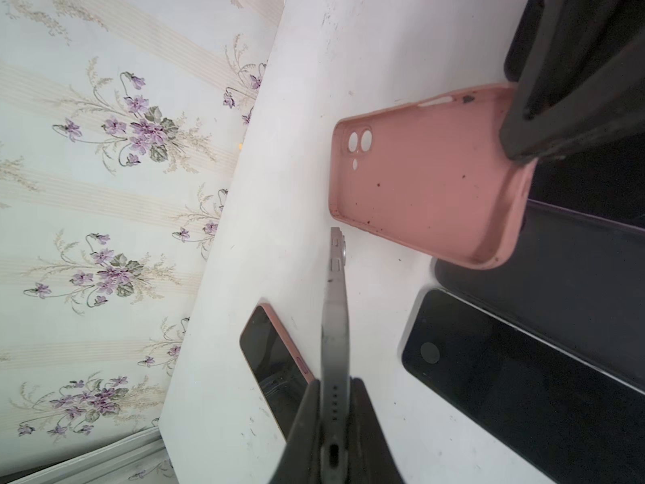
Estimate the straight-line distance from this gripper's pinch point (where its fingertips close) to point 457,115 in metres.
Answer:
0.128

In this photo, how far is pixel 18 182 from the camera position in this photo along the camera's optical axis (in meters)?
0.347

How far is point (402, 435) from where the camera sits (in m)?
0.228

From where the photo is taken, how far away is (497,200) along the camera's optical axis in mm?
113

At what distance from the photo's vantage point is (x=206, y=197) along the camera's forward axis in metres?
0.467

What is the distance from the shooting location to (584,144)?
0.286ft

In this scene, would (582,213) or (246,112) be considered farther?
(246,112)

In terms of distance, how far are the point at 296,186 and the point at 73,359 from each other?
0.444 metres

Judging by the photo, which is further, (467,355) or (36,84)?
(36,84)

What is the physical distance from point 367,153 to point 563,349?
173mm

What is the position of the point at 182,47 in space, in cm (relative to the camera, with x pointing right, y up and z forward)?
(-19.2, 25.1, 38.2)

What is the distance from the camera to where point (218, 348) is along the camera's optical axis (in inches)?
17.11

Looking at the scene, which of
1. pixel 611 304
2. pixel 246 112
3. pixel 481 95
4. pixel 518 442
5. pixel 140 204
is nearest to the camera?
pixel 481 95

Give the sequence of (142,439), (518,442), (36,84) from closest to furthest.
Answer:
(518,442)
(36,84)
(142,439)

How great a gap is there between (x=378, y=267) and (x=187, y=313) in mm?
416

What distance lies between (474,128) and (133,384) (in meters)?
0.645

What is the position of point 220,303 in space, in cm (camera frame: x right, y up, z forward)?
(-16.0, -9.1, 44.1)

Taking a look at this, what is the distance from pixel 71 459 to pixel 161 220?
1.334 feet

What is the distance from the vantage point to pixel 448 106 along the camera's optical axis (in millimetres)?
133

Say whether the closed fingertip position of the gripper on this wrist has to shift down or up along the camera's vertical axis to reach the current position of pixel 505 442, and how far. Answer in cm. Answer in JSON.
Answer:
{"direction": "down", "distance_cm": 7.4}

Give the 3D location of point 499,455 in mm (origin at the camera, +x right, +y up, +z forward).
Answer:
(122, -138, 181)

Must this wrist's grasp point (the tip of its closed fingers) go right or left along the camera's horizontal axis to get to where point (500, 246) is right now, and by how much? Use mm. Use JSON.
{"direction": "right", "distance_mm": 70}

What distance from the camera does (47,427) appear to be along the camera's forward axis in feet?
1.547

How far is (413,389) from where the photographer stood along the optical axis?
225 mm

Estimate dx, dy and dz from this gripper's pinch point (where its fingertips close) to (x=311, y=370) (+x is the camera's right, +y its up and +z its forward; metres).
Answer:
(-0.017, -0.083, 0.208)

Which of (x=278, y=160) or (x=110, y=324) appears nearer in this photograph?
(x=278, y=160)

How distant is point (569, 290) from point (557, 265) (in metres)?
0.015
